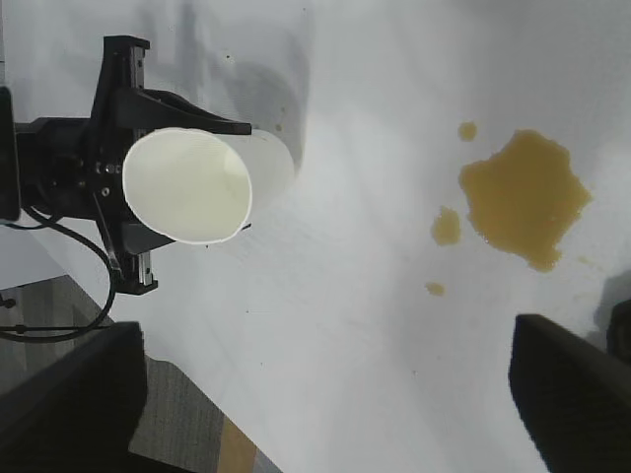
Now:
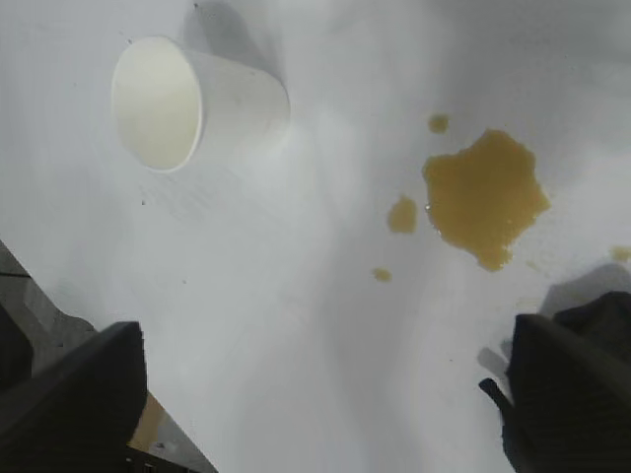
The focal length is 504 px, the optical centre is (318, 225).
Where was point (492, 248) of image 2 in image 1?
[540, 248]
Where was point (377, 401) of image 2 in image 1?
[450, 415]
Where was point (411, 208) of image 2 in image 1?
[454, 219]
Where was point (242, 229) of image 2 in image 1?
[298, 260]
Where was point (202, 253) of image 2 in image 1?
[266, 288]
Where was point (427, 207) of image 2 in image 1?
[469, 216]
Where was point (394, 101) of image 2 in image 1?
[422, 119]
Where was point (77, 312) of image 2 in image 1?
[164, 356]
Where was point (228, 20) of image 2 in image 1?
[261, 70]
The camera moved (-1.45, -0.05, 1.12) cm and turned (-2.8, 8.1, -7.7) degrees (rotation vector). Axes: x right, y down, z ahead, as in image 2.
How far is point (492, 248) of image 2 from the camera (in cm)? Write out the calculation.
Same point in image 1: (540, 248)
Lens distortion: small
With the camera's turn undone = (540, 248) rotated by (2.8, -8.1, 7.7) degrees = (456, 246)
Shift in x = 456 - 492 = -36 px
Pixels from centre = 456 - 318 = 138 px
Depth = (focal length * move right - pixels from centre * move ahead) / shift = (504 * (-1.45) - 138 * 1.12) / (-36) = (-730.8 - 154.56) / (-36) = -885.36 / (-36) = 24.6 cm
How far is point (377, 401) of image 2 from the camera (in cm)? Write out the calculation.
Same point in image 1: (450, 415)
Lens distortion: small
With the camera's turn undone = (450, 415) rotated by (2.8, -8.1, 7.7) degrees = (351, 394)
Shift in x = 351 - 377 = -26 px
Pixels from centre = 351 - 318 = 33 px
Depth = (focal length * move right - pixels from centre * move ahead) / shift = (504 * (-1.45) - 33 * 1.12) / (-26) = (-730.8 - 36.96) / (-26) = -767.76 / (-26) = 29.5 cm
